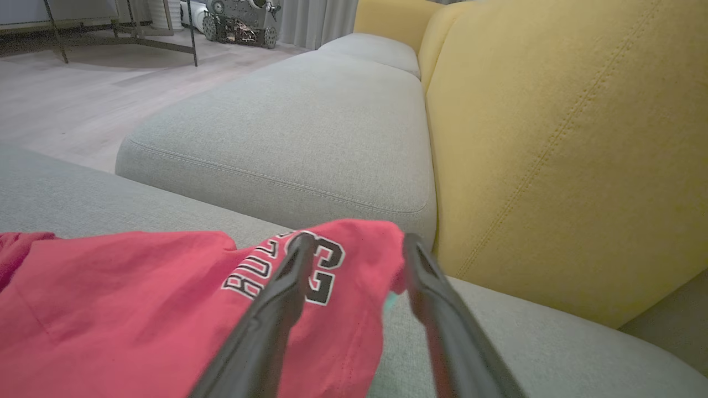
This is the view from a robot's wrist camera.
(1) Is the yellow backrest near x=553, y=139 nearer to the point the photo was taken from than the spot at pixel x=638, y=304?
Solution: Yes
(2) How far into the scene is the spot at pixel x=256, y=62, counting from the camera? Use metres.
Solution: Approx. 2.248 metres
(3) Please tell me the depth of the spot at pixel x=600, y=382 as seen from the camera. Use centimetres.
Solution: Approx. 22.3 centimetres
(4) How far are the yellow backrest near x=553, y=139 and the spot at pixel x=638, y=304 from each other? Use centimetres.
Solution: Approx. 30.1 centimetres
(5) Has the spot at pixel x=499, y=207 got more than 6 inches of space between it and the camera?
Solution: Yes
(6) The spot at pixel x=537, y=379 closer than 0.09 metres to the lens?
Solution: No
